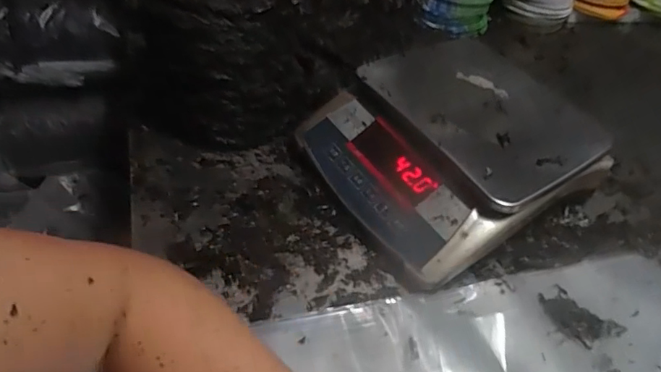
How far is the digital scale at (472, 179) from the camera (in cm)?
68.7
